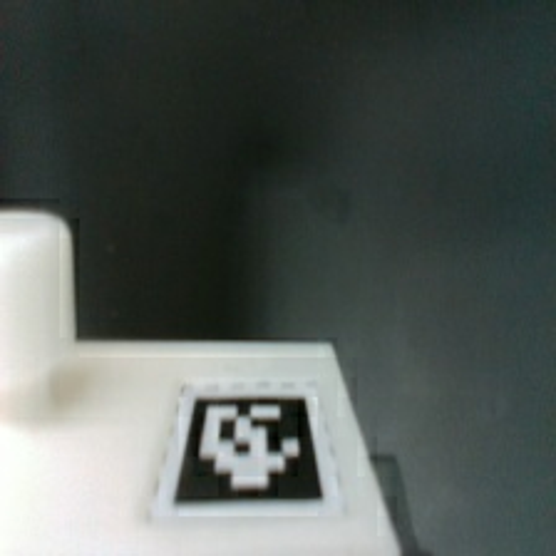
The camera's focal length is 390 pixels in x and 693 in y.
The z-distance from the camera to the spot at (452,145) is 127 millimetres.
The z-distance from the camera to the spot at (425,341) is 138 millimetres.
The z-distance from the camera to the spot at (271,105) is 121 millimetres.
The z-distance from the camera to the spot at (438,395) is 142 millimetres.
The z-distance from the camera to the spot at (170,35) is 116 millimetres.
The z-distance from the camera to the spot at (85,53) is 115 millimetres.
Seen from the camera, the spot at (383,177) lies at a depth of 127 millimetres.
